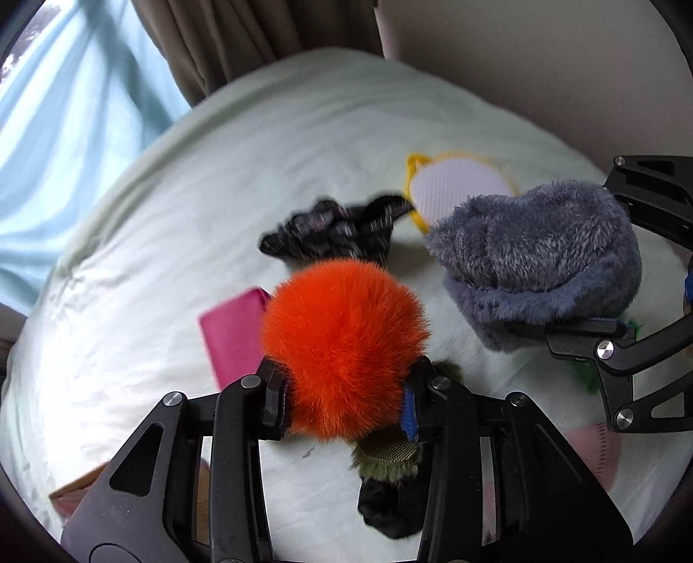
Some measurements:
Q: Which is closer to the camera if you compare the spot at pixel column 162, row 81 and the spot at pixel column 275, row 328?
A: That would be the spot at pixel column 275, row 328.
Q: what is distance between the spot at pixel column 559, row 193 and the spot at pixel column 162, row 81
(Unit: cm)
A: Approximately 83.0 cm.
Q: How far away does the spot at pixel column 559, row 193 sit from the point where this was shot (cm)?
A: 7.6 cm or so.
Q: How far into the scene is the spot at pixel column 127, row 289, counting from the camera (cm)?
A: Somewhere near 24.6 cm.
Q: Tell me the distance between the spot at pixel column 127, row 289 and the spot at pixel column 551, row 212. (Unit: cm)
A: Approximately 38.9 cm.
